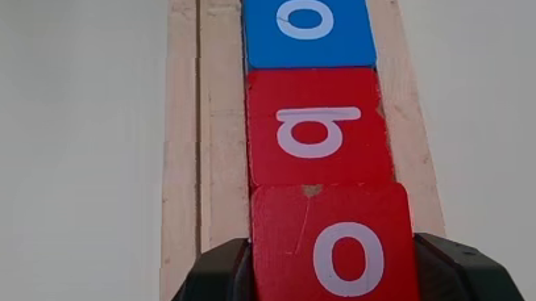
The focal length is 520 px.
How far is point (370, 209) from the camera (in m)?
0.095
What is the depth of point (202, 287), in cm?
7.8
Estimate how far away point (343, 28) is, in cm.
12.4
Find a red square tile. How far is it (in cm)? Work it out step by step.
Position in the image: (333, 245)
Opposite edges: (255, 269), (414, 258)
Size in pixels = √((414 − 255)² + (269 − 258)²) = 159 px
Physical size ≈ 2.8 cm
Distance from the camera = focal length × physical size ÷ size in pixels = 520 × 2.8 ÷ 159 = 9.2 cm
